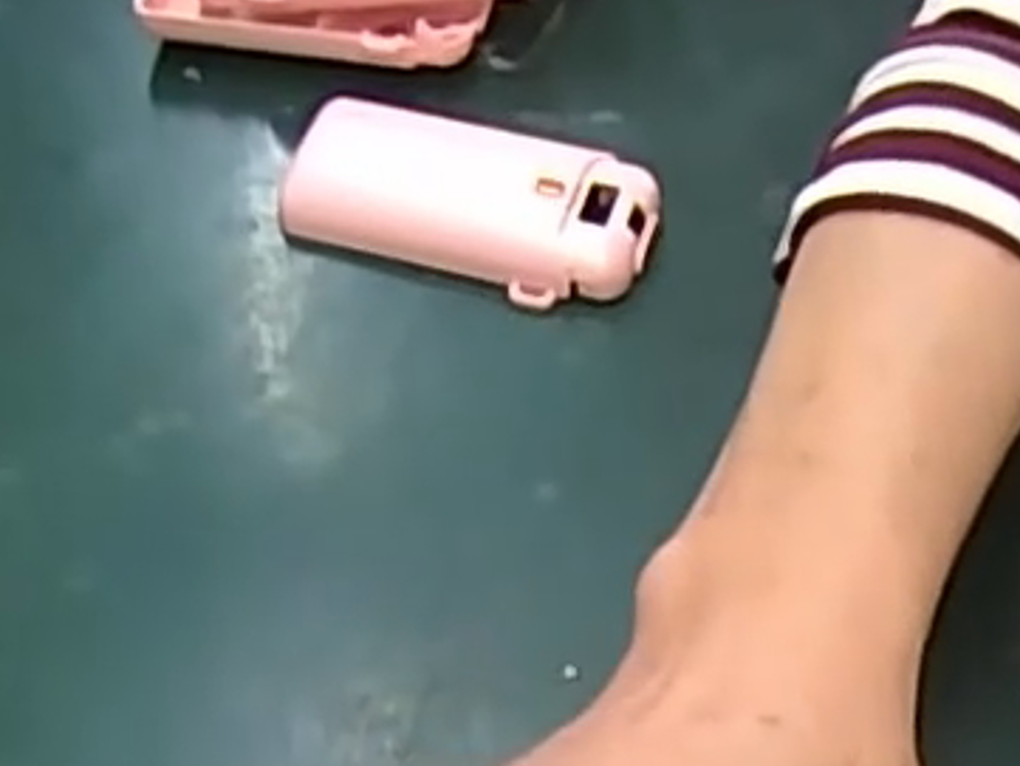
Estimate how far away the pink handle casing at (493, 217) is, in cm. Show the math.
Opposite edges: (289, 161), (652, 251)
True size ≈ 9.5 cm
Size in pixels = √((652 − 289)² + (251 − 161)²) = 374 px
Focal length ≈ 1740 px
Distance = focal length × true size / size in pixels = 1740 × 9.5 / 374 = 44.2 cm
